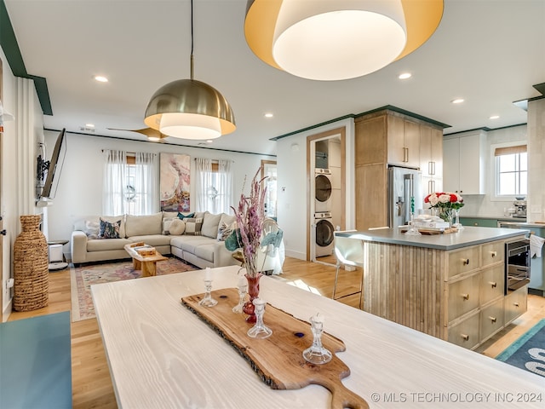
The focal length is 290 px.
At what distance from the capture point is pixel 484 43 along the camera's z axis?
259 centimetres

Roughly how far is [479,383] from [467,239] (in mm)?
1810

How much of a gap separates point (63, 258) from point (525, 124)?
867 centimetres

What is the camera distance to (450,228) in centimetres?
285

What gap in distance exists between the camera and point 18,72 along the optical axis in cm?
312

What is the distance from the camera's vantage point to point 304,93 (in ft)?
12.2

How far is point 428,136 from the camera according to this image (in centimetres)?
510

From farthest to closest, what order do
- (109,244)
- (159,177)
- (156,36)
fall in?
1. (159,177)
2. (109,244)
3. (156,36)

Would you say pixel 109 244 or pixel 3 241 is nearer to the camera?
pixel 3 241

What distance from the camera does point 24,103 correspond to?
329 centimetres

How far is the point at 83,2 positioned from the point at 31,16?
1.75ft

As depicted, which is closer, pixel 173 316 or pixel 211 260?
pixel 173 316

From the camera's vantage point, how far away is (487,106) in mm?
4324

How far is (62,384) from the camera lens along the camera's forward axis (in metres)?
1.12

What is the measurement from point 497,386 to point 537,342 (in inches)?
98.0

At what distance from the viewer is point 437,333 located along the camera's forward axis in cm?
198

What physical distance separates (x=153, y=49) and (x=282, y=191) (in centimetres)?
402

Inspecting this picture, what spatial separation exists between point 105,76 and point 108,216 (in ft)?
12.0

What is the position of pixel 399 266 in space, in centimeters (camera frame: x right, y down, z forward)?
(97, 47, 223)

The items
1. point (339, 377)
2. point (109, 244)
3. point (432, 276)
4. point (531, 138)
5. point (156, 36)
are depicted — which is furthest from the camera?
point (109, 244)

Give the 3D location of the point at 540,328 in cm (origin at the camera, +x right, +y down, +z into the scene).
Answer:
(247, 114, 269)

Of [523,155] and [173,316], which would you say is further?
[523,155]

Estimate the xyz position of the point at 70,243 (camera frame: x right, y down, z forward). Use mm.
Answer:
(-3991, 765, 5762)
